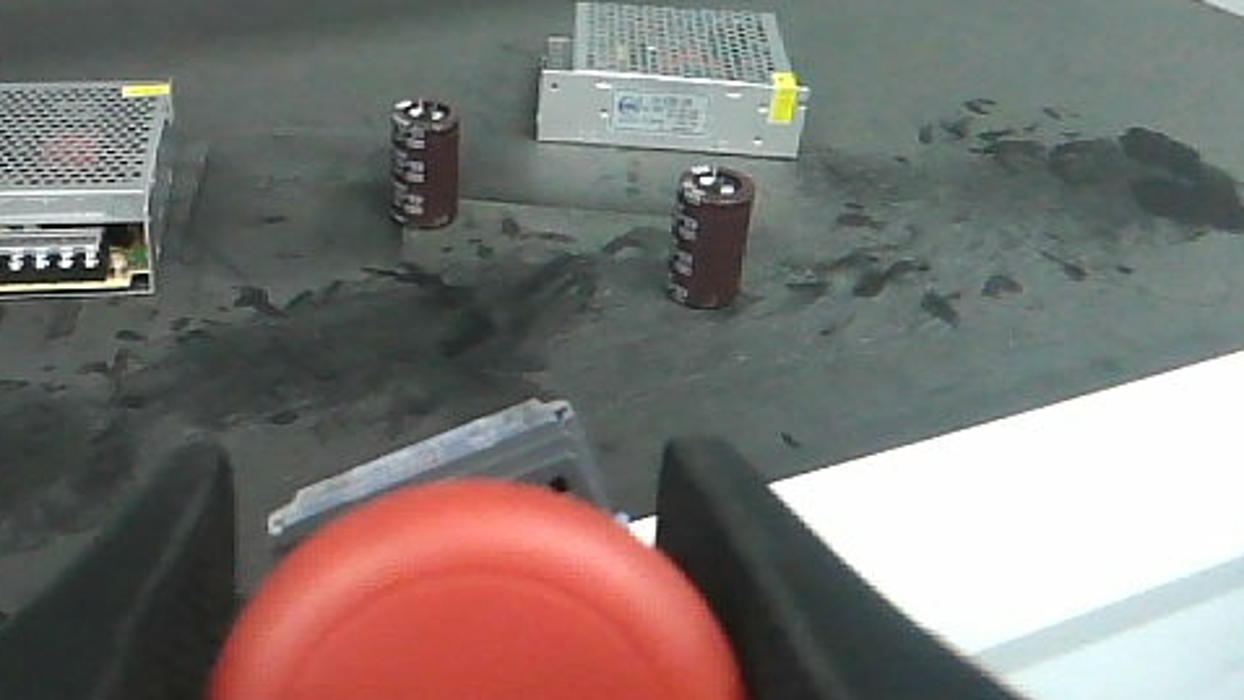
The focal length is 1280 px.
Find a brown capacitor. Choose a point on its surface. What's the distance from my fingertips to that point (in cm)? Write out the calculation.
Where the fingertips would meet: at (455, 529), depth ≈ 12.0 cm
Brown capacitor: at (716, 199), depth ≈ 49.6 cm
Ahead = object depth - fingertip depth = 49.6 - 12.0 = 37.6 cm
Right of the fingertips ≈ 10.2 cm
Down from the fingertips ≈ -3.4 cm
Straight-line distance = √(ahead² + right² + down²) = √(37.6² + 10.2² + (-3.4)²) = 39.1 cm
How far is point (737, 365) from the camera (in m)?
0.485
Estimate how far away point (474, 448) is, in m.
0.292
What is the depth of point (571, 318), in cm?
50.9
